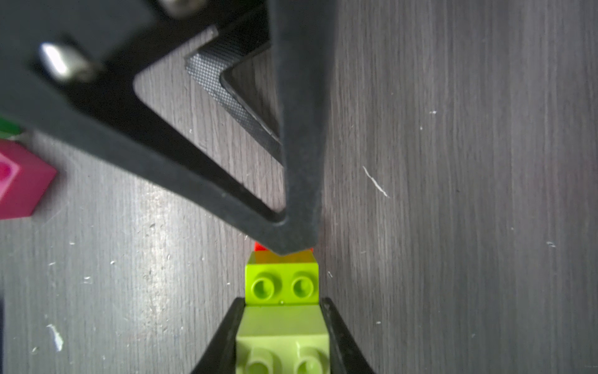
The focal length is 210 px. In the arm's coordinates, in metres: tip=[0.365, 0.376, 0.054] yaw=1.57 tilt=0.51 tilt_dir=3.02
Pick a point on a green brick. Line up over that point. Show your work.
Green brick: at (283, 339)
Going straight down, the gripper lands at: (291, 307)
Error right in the image ≈ -0.004 m
Error up in the image ≈ 0.001 m
Image right, in the arm's axes = (cos(yaw), sin(yaw)) = (cos(1.57), sin(1.57)) = (0.001, 1.000)
Image up, in the arm's axes = (-sin(yaw), cos(yaw)) = (-1.000, 0.001)
Move = error right × image right + error up × image up = -0.004 × (0.001, 1.000) + 0.001 × (-1.000, 0.001) = (-0.001, -0.004) m
New position = tip + move = (0.365, 0.376) + (-0.001, -0.004) = (0.364, 0.372) m
Length of the move = √((-0.001)² + (-0.004)²) = 0.004 m
Already lined up (within 0.02 m)? 0.004 < 0.02, so yes
